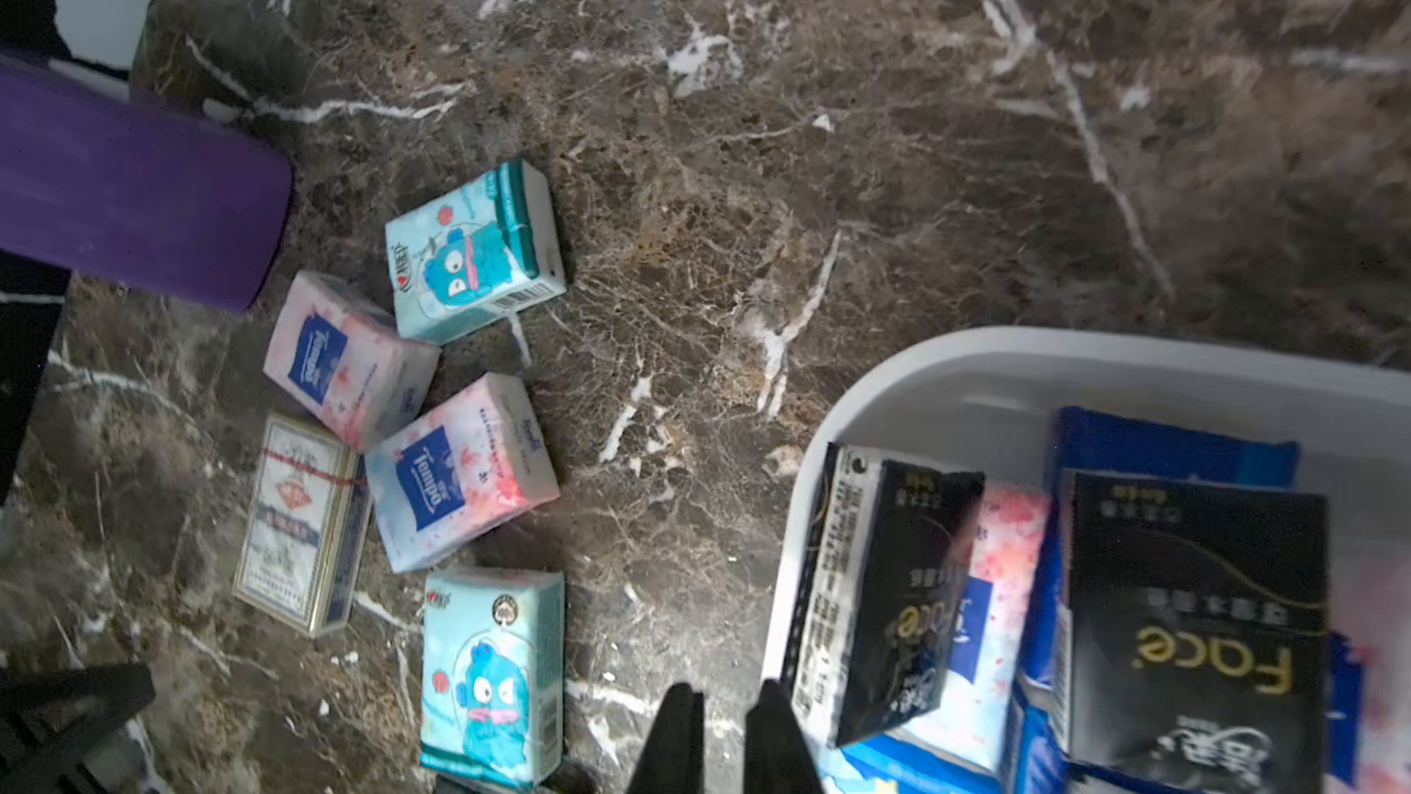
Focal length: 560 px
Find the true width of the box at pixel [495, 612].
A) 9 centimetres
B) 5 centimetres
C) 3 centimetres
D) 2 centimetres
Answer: B
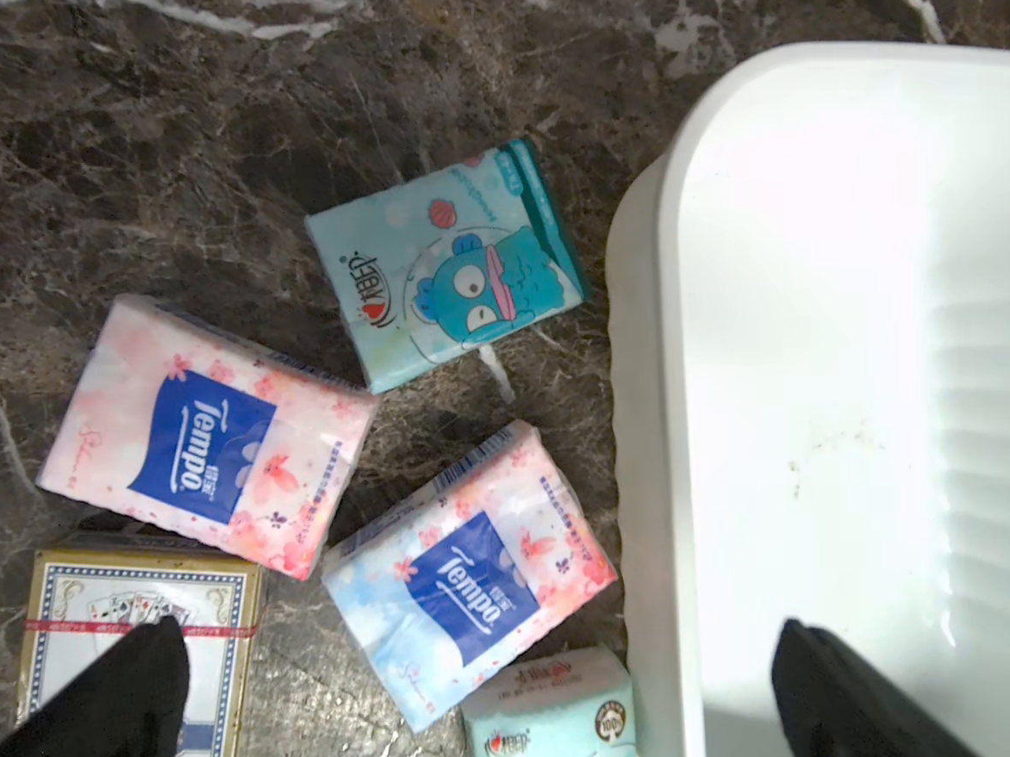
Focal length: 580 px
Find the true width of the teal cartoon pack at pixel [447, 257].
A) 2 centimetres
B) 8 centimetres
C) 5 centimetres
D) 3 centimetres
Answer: C
